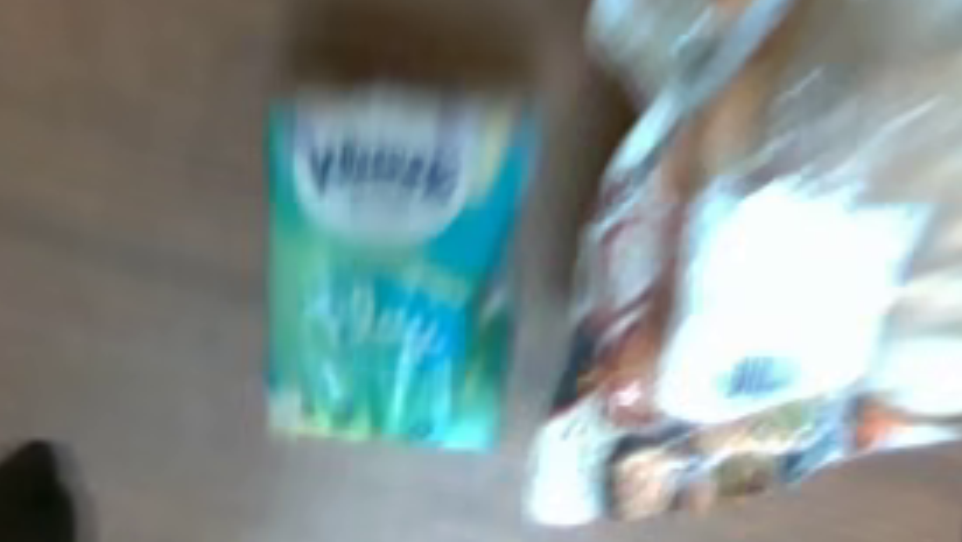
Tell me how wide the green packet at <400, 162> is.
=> Somewhere near 0.047 m.
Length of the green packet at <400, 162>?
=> around 0.071 m
